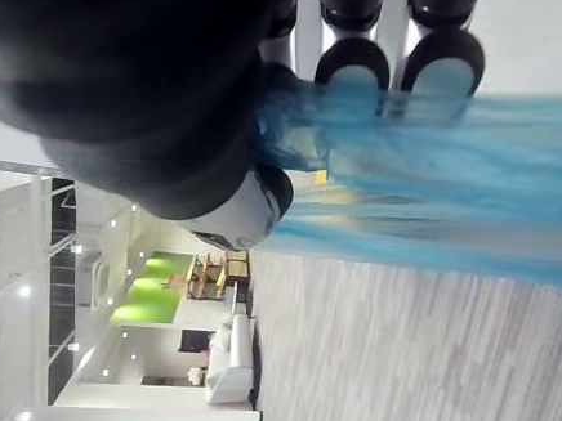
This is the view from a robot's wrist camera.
Figure out whether the blue bag at x=493, y=189 or the spot at pixel x=467, y=371 is nearer the camera.
The blue bag at x=493, y=189

What's the spatial distance between the spot at pixel x=108, y=159 and the blue bag at x=493, y=189?
~3.3 inches

What's the length of the vector from the spot at pixel x=250, y=36 to the spot at pixel x=467, y=371?
~52.7 inches

closer one? the spot at pixel x=529, y=179 / the spot at pixel x=500, y=335
The spot at pixel x=529, y=179

Which is closer: the spot at pixel x=512, y=354, the spot at pixel x=396, y=325?
The spot at pixel x=512, y=354

Report the point-to-point distance between the spot at pixel x=529, y=179 and the spot at pixel x=396, y=325.
~66.1 inches

